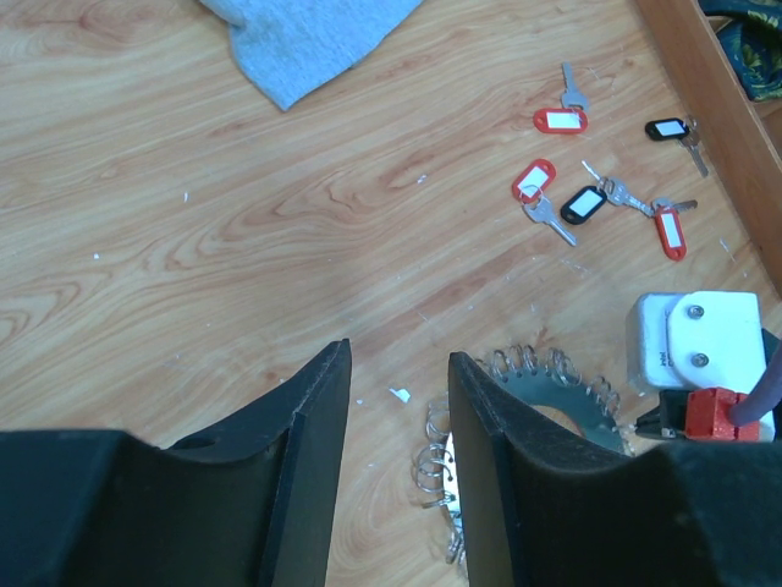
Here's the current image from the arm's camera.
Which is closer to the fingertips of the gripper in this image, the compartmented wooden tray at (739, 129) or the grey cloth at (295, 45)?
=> the grey cloth
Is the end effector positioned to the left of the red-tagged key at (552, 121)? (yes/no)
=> yes
